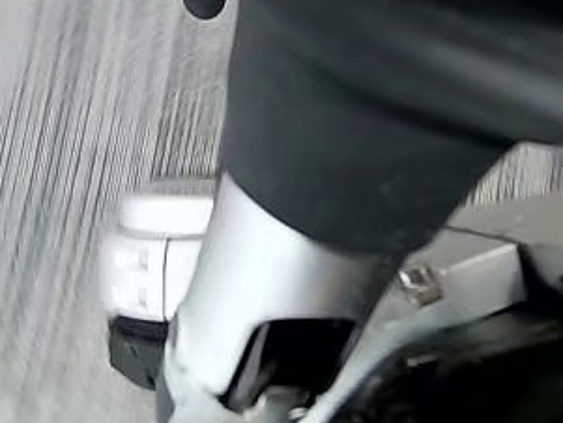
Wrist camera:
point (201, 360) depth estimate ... 0.07 m
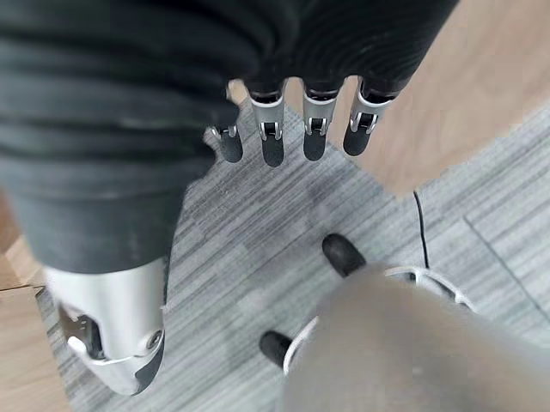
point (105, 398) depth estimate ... 0.67 m
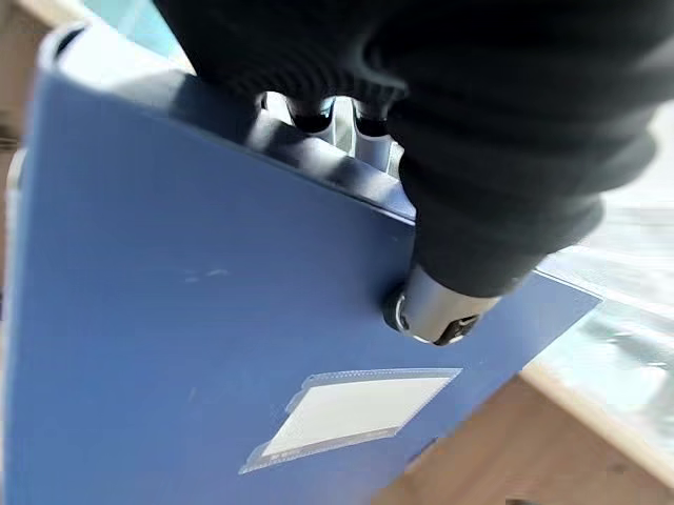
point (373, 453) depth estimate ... 0.20 m
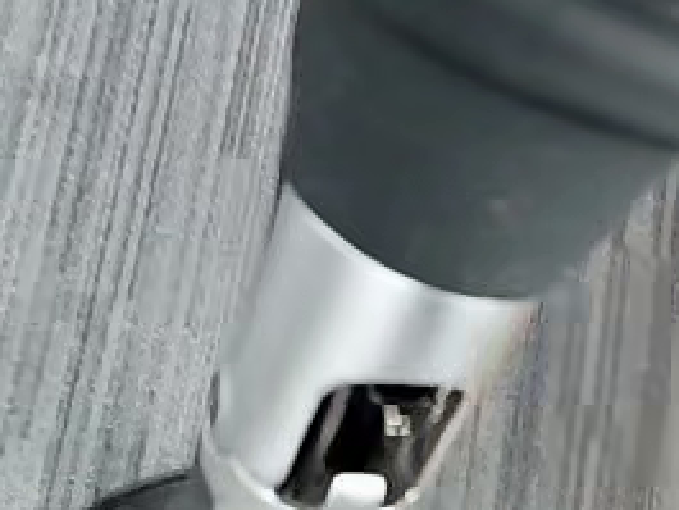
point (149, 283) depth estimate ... 0.58 m
